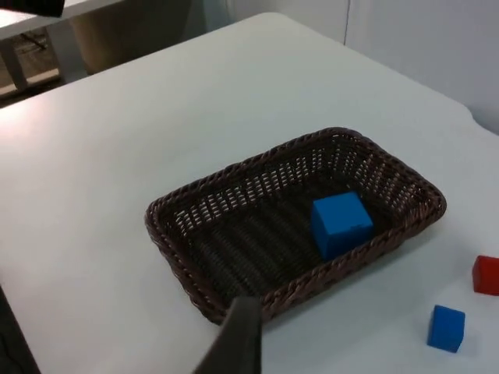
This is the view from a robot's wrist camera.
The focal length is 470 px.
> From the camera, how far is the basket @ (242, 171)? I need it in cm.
Close to 56.5 cm.
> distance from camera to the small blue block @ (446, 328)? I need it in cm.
I'd estimate 45.2 cm.
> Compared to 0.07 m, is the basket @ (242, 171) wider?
yep
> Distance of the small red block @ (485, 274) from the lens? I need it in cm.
That's 49.6 cm.
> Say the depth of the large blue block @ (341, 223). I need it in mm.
I'd estimate 498 mm.
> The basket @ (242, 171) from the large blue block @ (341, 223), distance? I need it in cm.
Somewhere around 13.7 cm.
